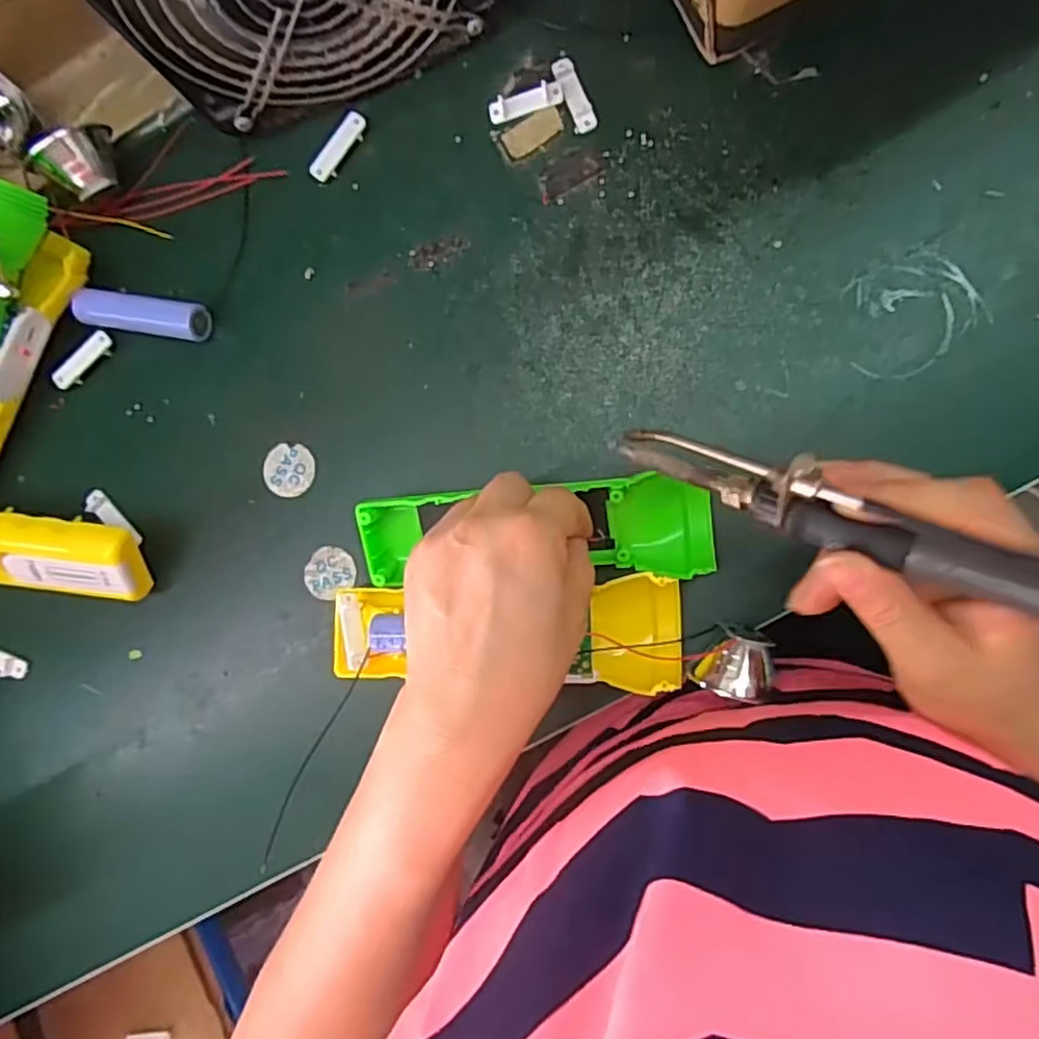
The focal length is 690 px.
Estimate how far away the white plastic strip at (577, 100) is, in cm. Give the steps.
Edges: (559, 58), (588, 132)
Physical size ≈ 3.8 cm
Apparent size = √((588 − 559)² + (132 − 58)²) = 79 px
Depth = focal length × physical size ÷ apparent size = 690 × 3.8 ÷ 79 = 33.2 cm
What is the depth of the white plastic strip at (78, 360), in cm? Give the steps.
Edges: (56, 388), (110, 335)
Physical size ≈ 3.9 cm
Apparent size = √((110 − 56)² + (388 − 335)²) = 76 px
Depth = focal length × physical size ÷ apparent size = 690 × 3.9 ÷ 76 = 35.4 cm
